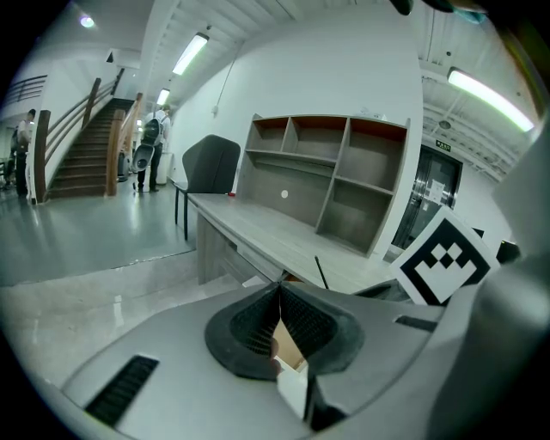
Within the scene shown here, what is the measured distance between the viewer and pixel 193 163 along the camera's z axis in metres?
0.710

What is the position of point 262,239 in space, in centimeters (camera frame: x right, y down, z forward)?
(-4.4, 6.5, 41.2)

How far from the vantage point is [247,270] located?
0.845 metres

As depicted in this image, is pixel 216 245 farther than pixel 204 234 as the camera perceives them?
Yes

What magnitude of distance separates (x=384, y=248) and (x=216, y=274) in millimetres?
1177

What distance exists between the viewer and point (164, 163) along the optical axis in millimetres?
2202

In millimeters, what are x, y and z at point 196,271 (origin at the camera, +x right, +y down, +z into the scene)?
(-647, 423, 913)

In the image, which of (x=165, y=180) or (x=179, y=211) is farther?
(x=165, y=180)

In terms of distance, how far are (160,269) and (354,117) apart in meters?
1.387

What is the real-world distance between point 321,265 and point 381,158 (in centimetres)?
55.9

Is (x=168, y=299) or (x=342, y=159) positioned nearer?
(x=342, y=159)

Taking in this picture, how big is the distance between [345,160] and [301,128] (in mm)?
345

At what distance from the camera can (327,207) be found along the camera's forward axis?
58.7 centimetres

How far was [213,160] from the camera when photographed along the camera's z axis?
78.0 centimetres

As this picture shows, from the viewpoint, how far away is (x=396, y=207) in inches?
18.19

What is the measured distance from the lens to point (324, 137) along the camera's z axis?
0.617 m

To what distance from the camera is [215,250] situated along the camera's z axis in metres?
0.899
